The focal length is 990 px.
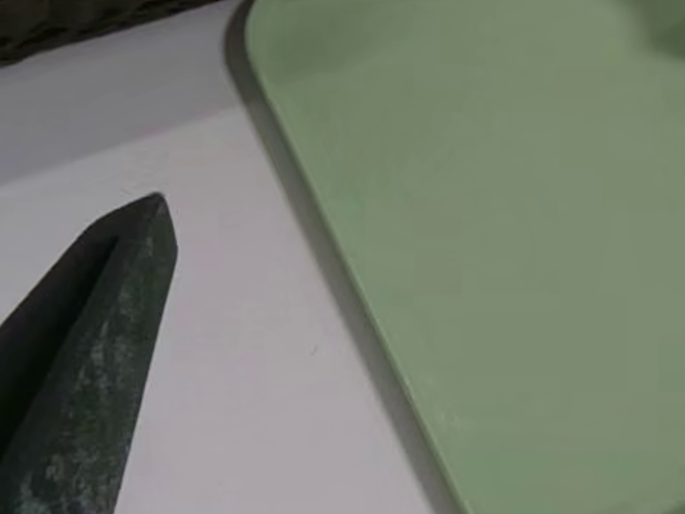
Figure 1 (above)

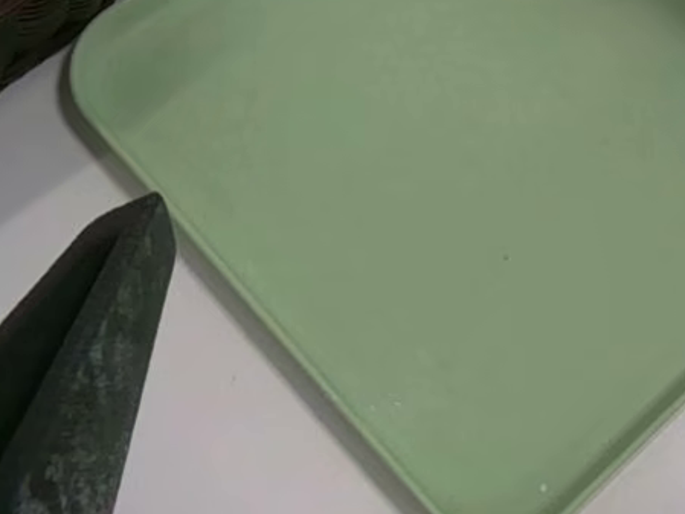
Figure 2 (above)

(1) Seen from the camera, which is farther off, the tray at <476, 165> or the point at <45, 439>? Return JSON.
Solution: {"value": "tray at <476, 165>"}
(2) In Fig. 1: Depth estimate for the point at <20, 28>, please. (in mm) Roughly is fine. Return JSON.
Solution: {"value_mm": 374}
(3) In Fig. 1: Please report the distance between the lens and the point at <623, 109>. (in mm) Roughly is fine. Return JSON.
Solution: {"value_mm": 419}
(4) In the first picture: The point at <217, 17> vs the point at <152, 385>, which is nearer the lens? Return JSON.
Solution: {"value": "point at <152, 385>"}
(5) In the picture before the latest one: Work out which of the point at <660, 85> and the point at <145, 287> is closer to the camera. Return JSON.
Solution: {"value": "point at <145, 287>"}
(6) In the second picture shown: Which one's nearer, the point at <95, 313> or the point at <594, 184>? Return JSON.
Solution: {"value": "point at <95, 313>"}
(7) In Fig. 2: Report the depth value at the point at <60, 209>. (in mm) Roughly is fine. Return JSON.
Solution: {"value_mm": 399}
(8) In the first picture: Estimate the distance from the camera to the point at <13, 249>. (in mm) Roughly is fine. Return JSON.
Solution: {"value_mm": 378}
